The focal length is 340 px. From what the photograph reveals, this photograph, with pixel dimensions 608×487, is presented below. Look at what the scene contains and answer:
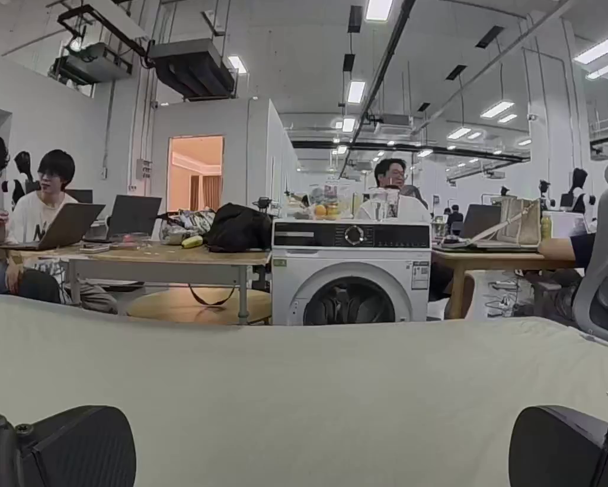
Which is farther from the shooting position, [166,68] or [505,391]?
[166,68]

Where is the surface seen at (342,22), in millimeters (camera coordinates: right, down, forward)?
(731, -4528, 5927)

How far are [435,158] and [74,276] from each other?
7848mm

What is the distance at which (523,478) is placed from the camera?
0.073 metres

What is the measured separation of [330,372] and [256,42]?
292.97 inches

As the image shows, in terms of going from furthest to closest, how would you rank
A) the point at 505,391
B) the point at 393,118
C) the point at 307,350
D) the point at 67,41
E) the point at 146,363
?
the point at 393,118 > the point at 67,41 > the point at 307,350 > the point at 146,363 > the point at 505,391

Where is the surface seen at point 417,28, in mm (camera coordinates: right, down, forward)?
(2346, -4560, 5941)

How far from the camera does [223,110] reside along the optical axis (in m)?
5.951

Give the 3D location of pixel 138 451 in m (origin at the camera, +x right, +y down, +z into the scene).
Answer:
(-0.207, 0.254, 0.333)

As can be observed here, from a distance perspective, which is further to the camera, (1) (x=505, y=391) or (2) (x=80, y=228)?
(2) (x=80, y=228)

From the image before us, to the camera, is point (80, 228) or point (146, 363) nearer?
point (146, 363)

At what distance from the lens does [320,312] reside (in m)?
1.241

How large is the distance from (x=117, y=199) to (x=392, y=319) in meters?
1.227

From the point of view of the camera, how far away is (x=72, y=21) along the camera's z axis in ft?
11.945

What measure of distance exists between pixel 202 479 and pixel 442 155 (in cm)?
823.2

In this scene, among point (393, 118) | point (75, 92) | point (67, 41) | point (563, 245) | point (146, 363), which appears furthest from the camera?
point (393, 118)

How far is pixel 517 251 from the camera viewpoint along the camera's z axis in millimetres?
1160

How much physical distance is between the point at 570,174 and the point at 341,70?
210.53 inches

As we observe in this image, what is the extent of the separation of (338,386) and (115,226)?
1203 mm

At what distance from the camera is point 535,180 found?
5.339 meters

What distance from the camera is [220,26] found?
583.6 cm

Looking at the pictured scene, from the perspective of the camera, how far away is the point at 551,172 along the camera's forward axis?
488.7 cm

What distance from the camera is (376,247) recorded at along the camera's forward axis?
1179mm
